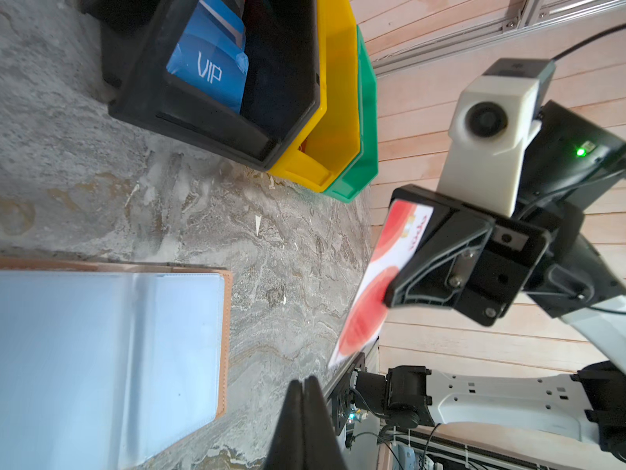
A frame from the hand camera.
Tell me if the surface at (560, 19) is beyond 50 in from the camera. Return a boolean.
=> false
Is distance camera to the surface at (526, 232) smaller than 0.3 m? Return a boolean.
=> true
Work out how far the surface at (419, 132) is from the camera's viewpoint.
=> Looks like 768 mm.
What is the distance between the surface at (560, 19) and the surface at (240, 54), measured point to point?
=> ~834 mm
